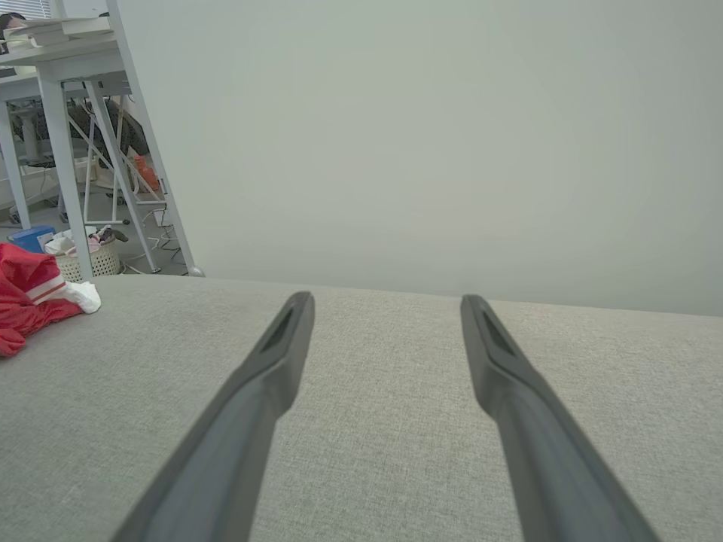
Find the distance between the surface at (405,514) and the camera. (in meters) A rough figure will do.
0.21 meters
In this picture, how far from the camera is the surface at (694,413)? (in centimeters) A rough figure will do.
26 centimeters
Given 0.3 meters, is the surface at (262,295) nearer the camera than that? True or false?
false
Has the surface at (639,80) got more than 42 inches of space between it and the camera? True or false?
false
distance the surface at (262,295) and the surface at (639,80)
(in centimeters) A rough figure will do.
55 centimeters
